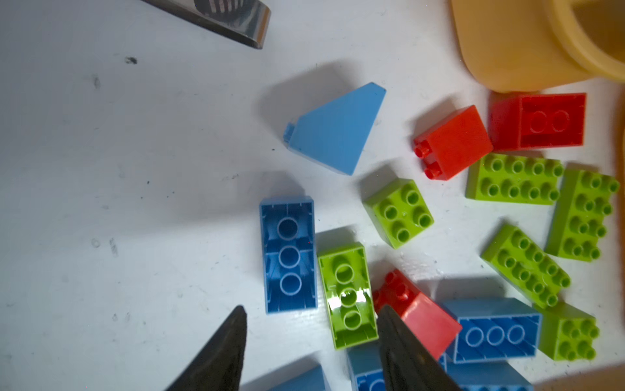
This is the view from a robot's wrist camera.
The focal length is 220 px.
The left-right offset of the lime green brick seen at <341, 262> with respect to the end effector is 2.2 cm to the right.
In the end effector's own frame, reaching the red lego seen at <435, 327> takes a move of 7.9 cm to the right, 4.6 cm down and 2.5 cm forward.
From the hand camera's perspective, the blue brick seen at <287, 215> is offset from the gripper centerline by 1.6 cm up.
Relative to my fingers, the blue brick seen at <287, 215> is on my left.
